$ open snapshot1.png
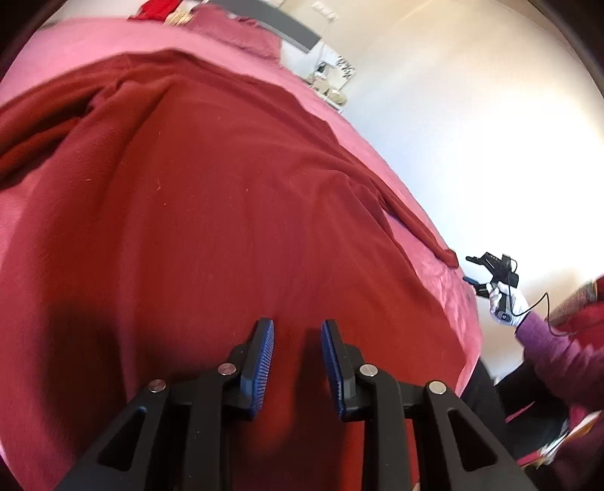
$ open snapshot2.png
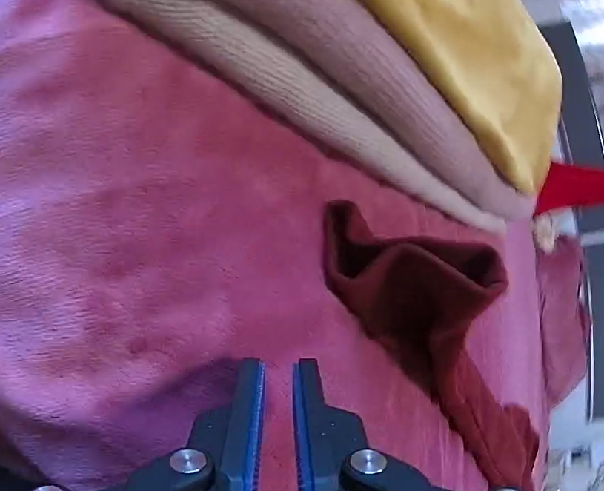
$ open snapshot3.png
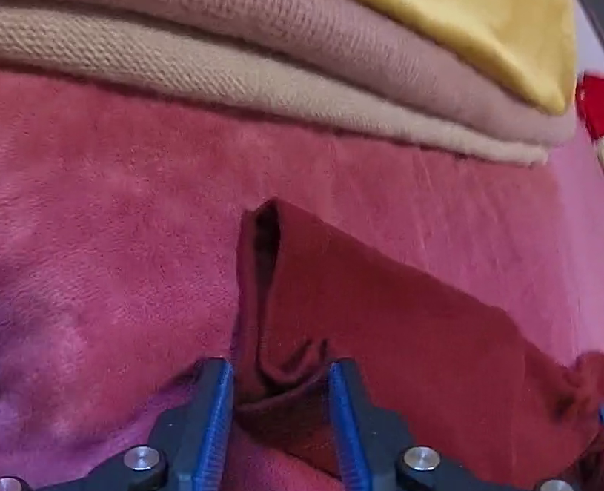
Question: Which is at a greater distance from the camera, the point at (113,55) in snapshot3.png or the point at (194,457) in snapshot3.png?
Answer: The point at (113,55) in snapshot3.png lies farther out.

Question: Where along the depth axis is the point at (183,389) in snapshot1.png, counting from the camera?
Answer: Estimated at 0.07 meters.

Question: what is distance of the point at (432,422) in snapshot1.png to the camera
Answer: About 0.05 meters.

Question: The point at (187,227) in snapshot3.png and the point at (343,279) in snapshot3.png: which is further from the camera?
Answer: The point at (343,279) in snapshot3.png is deeper.

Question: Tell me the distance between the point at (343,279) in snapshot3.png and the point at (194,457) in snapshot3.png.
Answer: Around 0.11 meters, point to point.

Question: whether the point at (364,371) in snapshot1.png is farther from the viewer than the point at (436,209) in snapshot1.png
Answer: no

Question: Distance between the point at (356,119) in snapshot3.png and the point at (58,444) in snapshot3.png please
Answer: About 0.19 meters.

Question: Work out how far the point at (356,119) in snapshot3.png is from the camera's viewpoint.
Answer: Roughly 0.22 meters.

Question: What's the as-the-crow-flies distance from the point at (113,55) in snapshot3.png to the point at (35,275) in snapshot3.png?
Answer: Straight line: 0.08 meters.

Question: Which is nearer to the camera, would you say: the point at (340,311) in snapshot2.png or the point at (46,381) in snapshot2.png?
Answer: the point at (46,381) in snapshot2.png

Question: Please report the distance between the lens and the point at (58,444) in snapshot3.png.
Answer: I'd say 0.10 meters.

